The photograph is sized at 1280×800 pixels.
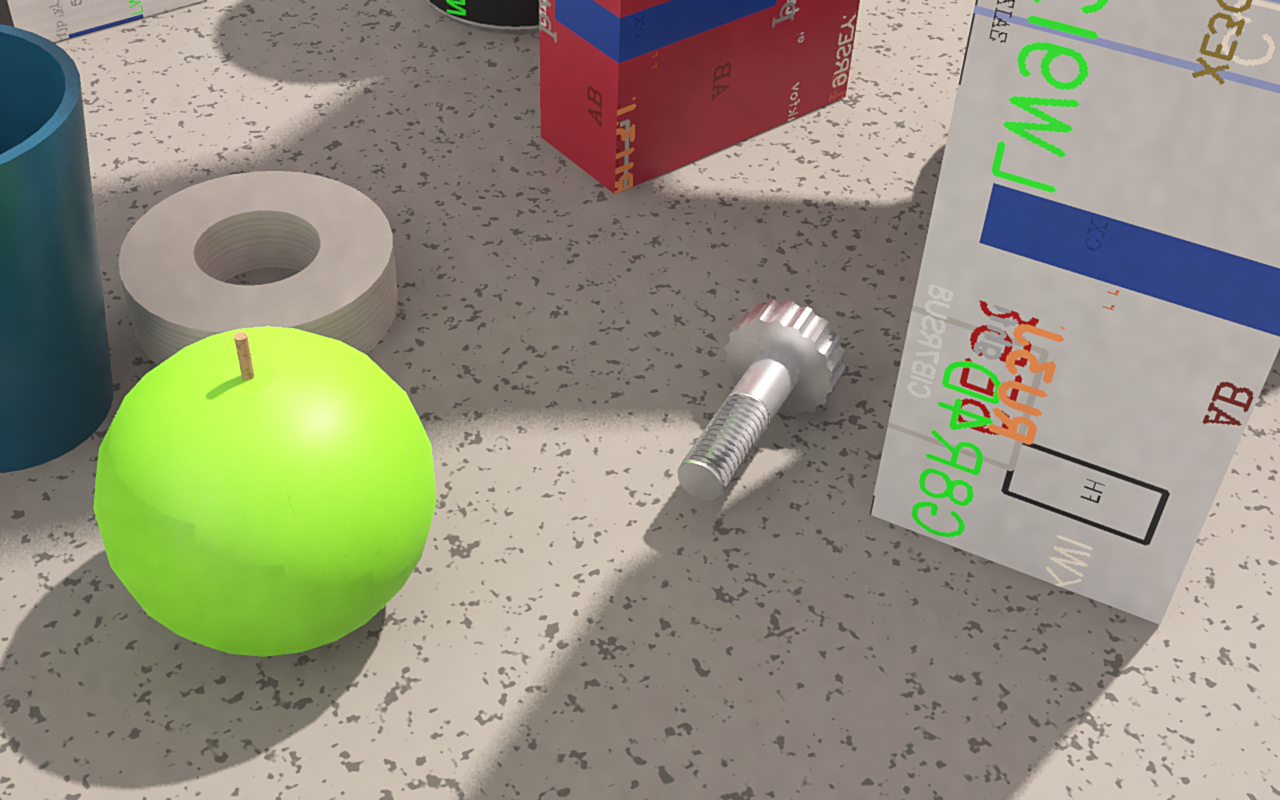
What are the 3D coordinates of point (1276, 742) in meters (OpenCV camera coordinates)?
(0.131, 0.070, 0.309)

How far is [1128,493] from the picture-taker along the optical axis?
0.311 m

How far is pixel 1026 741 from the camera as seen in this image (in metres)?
0.307

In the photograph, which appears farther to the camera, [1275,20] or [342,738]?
[342,738]

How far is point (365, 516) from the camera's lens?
0.284 m

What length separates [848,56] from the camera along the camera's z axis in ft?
1.559

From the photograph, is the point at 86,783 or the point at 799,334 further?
the point at 799,334

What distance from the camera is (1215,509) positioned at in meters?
0.357

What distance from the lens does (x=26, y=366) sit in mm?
331

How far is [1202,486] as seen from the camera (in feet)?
0.990

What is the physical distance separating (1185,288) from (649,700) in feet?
0.436

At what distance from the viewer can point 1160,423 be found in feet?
0.975

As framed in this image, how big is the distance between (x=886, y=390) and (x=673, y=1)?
123 mm

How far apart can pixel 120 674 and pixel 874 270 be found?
22.5cm

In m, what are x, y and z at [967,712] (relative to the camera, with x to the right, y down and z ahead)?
(0.068, 0.065, 0.311)

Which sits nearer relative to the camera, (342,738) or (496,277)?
(342,738)

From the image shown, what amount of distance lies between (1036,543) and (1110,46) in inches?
4.71

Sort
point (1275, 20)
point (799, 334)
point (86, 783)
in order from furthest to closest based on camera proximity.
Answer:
point (799, 334), point (86, 783), point (1275, 20)

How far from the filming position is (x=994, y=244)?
0.290 m

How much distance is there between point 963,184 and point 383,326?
0.167 m

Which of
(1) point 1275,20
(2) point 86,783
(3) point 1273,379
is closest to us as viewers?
(1) point 1275,20

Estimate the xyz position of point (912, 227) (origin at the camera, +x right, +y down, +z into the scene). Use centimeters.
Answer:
(7.9, -5.0, 43.6)

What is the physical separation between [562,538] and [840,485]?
0.224 feet
